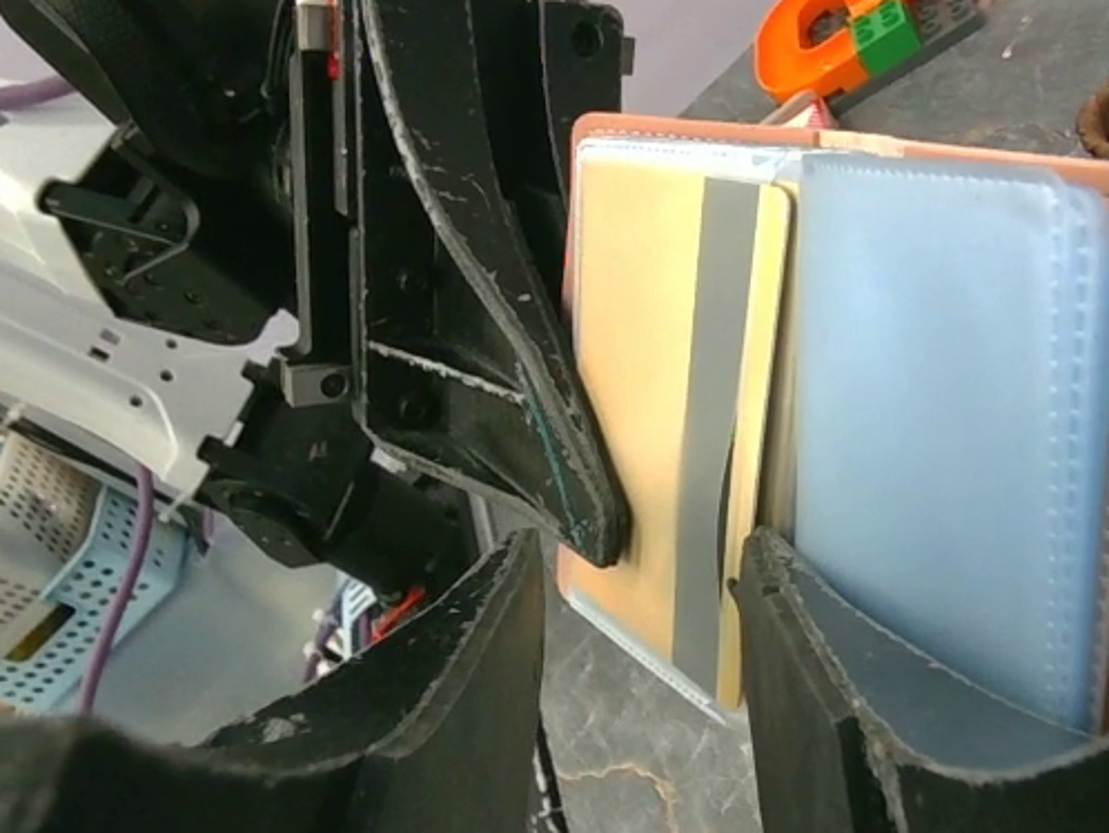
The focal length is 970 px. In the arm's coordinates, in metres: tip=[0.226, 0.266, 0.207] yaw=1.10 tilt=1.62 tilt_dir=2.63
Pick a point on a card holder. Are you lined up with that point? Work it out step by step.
Card holder: pixel (967, 266)
Spot straight below the gripper: (708, 597)
Error right in the image ~ 0.064 m
Error up in the image ~ -0.009 m, ignoring height (the point only appears above the landing spot because of the viewpoint)
Image right, in the arm's axes = (cos(yaw), sin(yaw)) = (cos(1.10), sin(1.10)) = (0.454, 0.891)
Image up, in the arm's axes = (-sin(yaw), cos(yaw)) = (-0.891, 0.454)
Move = error right * image right + error up * image up = 0.064 * (0.454, 0.891) + (-0.009) * (-0.891, 0.454) = (0.037, 0.053) m
Target = tip + move = (0.226, 0.266) + (0.037, 0.053) = (0.263, 0.319) m
Distance to move = sqrt(0.037**2 + 0.053**2) = 0.065 m
Lined up (within 0.02 m)? 0.065 >= 0.02, so no
